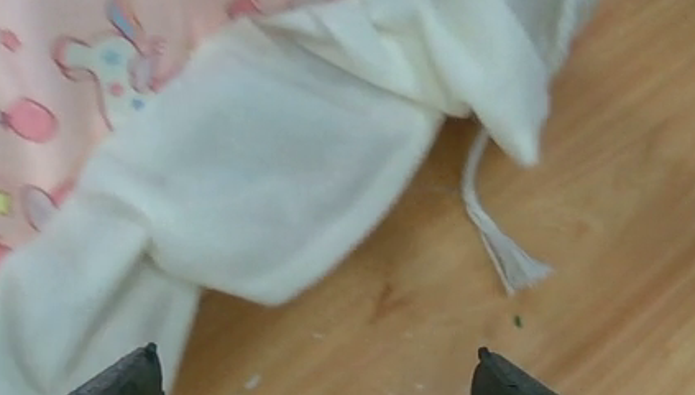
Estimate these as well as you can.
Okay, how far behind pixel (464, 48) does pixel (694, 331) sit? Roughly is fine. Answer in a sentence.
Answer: Subtracting the depth of pixel (464, 48) from that of pixel (694, 331) gives 11 cm.
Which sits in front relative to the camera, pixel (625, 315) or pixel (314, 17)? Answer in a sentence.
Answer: In the comparison between pixel (625, 315) and pixel (314, 17), the closer to the camera is pixel (314, 17).
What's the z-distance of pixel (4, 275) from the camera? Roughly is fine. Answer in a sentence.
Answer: From where the picture was taken, pixel (4, 275) is about 21 cm away.
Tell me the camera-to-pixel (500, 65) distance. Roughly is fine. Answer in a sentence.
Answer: The depth of pixel (500, 65) is 24 cm.
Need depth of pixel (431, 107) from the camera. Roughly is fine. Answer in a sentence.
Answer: From the viewpoint of this photo, pixel (431, 107) is 25 cm away.
